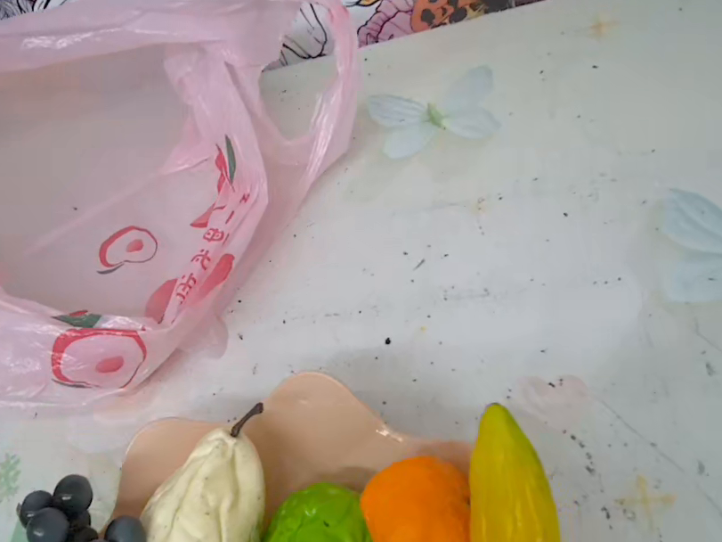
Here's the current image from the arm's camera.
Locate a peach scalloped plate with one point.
312,406

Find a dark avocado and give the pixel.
Not visible

